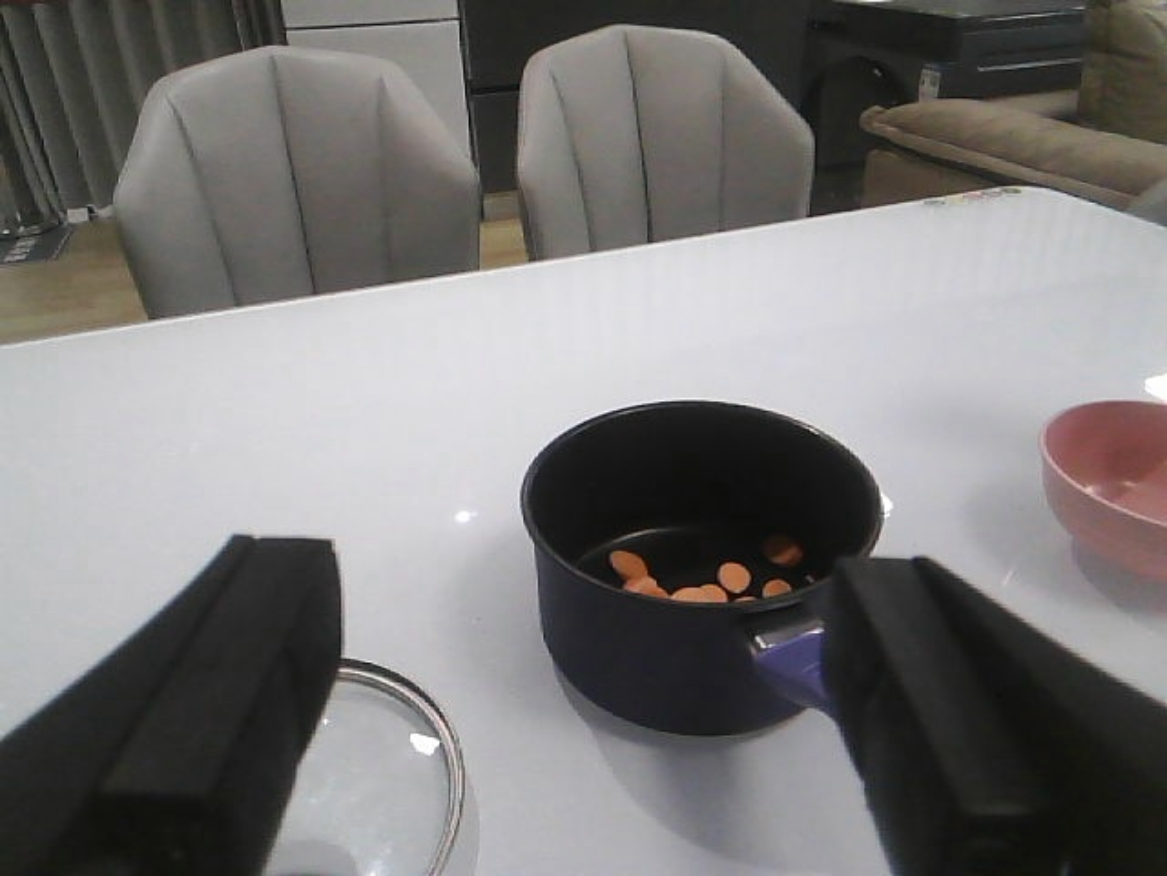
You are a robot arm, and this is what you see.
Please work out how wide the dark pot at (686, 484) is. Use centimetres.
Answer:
14.7
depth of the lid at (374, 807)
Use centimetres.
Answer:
38.9
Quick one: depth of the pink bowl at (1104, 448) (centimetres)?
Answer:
54.1
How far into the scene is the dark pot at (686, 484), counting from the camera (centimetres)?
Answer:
51.7
